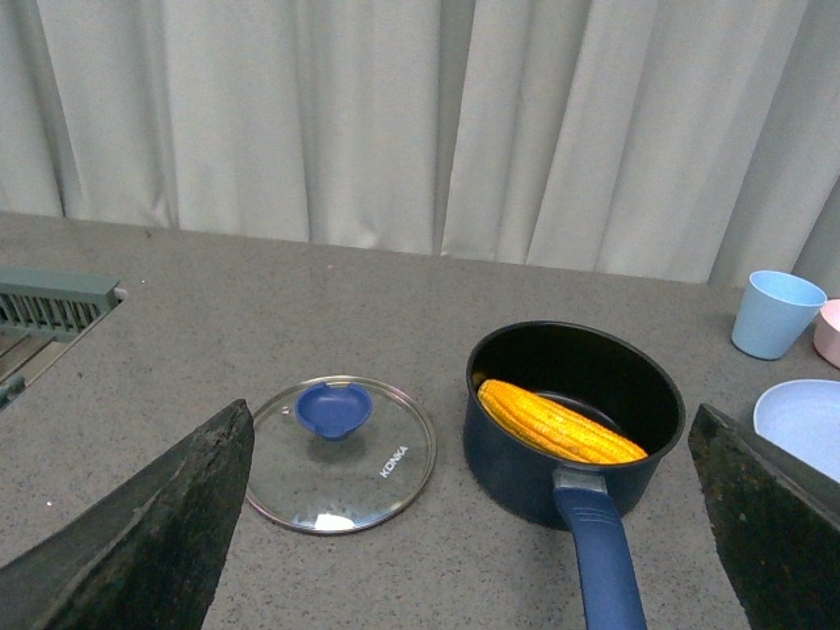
<question>How far left or right should I steer the arm to line up with the corn? I need it in meters.</question>
<answer>right 0.085</answer>
<question>What's the along-axis gap between the gripper tips and the corn? I need it in meters. Digits only.</question>
<answer>0.223</answer>
